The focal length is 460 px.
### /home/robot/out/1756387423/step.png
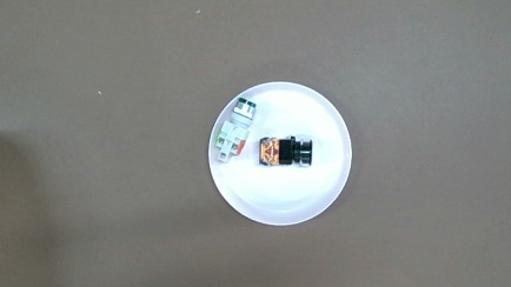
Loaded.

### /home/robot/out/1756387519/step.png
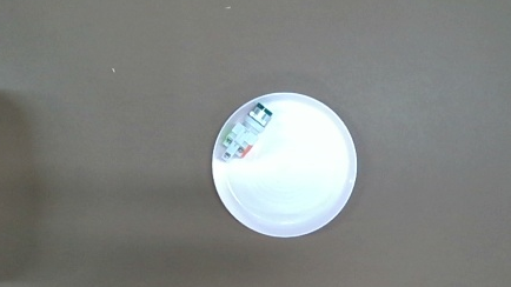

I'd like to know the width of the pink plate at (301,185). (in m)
0.185 m or so.
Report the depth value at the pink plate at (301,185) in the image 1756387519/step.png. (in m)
It's 0.598 m away.
